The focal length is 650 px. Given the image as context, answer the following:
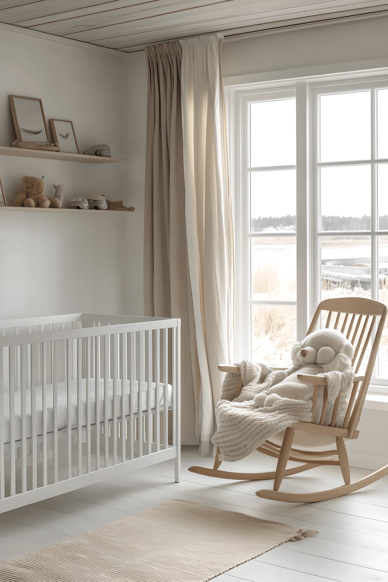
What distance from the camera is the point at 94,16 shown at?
3361 millimetres

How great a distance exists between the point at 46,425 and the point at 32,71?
201 centimetres

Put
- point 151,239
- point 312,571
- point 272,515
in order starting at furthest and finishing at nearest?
point 151,239, point 272,515, point 312,571

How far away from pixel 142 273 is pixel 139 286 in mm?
98

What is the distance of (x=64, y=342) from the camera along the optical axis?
3607 millimetres

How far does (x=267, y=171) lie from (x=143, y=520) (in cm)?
211

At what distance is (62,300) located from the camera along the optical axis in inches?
149

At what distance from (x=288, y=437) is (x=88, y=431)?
0.88 meters

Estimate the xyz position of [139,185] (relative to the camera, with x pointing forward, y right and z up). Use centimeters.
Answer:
(414, -35, 68)

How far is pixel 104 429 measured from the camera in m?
2.86

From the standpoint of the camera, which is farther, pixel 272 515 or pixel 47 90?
pixel 47 90

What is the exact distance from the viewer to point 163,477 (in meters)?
3.29

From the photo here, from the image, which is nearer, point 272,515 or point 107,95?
point 272,515

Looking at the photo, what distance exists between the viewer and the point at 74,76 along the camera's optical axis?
12.6 feet

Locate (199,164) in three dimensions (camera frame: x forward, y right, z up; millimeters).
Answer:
(3730, 30, 727)

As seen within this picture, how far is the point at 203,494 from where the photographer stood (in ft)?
9.91

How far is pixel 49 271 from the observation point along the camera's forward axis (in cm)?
370

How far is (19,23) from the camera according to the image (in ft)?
11.3

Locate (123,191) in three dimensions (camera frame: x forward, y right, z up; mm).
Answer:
(4203, -459, 645)

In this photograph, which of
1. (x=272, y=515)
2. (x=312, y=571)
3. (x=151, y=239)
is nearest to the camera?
(x=312, y=571)

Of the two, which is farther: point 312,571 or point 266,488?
point 266,488

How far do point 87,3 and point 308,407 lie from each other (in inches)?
86.2

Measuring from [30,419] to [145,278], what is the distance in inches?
58.1
